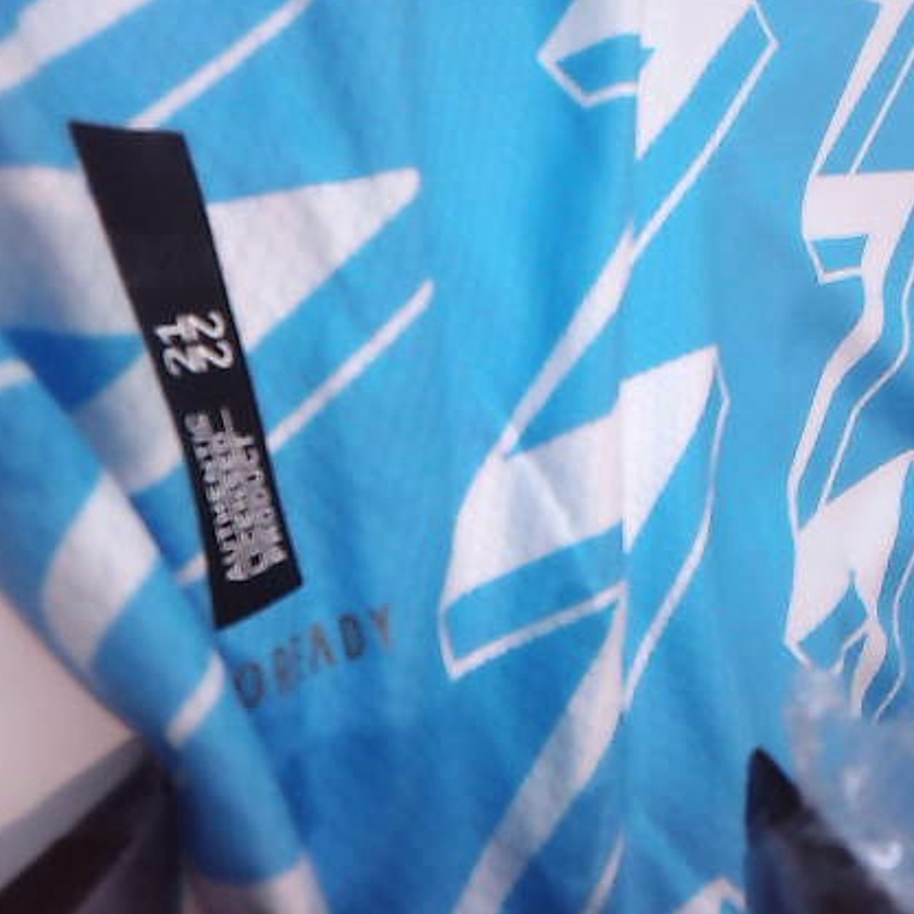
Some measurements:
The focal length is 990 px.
Prompt: Test item: indicate whether the black label at (189, 371) is located left or right of the gripper.
Response: Left, as far as I can tell.

Prompt: Work out how far left or right the jersey at (551, 305) is from the claw.
Response: 0.9 cm to the right, approximately.

Prompt: How far in front of the end effector tip, along its axis, is the black label at (189, 371)?
Response: 1.9 cm ahead.

Prompt: Tool tip moves 9.4 cm along its heading. Still short of the jersey at (551, 305) afterwards?
Response: nope

Prompt: Point the gripper at the jersey at (551, 305): going by the camera picture, up or down?
Response: Up, as the camera sees it.

